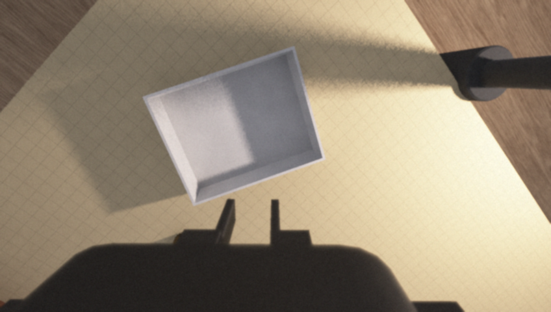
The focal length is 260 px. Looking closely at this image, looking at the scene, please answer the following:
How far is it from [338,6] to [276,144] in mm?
230

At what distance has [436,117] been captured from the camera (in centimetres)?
46.2

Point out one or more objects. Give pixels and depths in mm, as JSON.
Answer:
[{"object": "bin", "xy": [238, 125], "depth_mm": 418}]

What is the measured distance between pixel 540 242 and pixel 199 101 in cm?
77.3

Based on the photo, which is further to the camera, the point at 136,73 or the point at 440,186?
the point at 440,186

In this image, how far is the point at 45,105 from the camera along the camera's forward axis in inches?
14.88

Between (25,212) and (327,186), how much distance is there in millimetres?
497

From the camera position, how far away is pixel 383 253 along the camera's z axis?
0.527 metres

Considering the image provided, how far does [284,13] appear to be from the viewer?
15.18 inches

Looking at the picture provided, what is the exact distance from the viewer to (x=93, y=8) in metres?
0.354

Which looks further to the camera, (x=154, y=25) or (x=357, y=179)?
(x=357, y=179)

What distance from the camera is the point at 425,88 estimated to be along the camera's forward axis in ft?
1.460

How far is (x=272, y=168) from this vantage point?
418mm

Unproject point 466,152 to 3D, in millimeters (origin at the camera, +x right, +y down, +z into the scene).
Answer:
(360, -7, 489)

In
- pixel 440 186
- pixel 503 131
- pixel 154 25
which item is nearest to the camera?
pixel 154 25

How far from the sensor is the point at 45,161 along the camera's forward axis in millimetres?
398

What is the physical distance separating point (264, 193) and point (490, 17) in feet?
3.985

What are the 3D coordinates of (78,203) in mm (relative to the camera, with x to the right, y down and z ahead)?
(-319, 76, 422)
